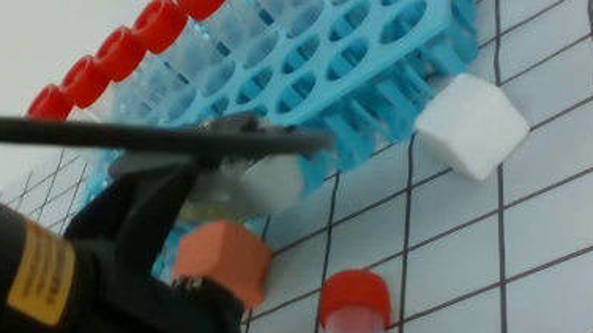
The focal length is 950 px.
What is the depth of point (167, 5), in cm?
49.7
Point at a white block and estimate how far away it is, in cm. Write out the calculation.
Location: (472, 127)
Endpoints: (439, 95), (506, 157)
Apparent size = sqrt((506 - 439)^2 + (157 - 95)^2) = 91 px
Actual size: about 3.9 cm
Distance from the camera = focal length * actual size / apparent size = 950 * 3.9 / 91 = 40.7 cm
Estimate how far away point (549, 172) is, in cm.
37.7
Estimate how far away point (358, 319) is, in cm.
38.0
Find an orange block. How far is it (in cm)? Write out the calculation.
Location: (224, 253)
Endpoints: (182, 239), (264, 275)
Apparent size = sqrt((264 - 182)^2 + (275 - 239)^2) = 90 px
Actual size: about 4.6 cm
Distance from the camera = focal length * actual size / apparent size = 950 * 4.6 / 90 = 48.6 cm
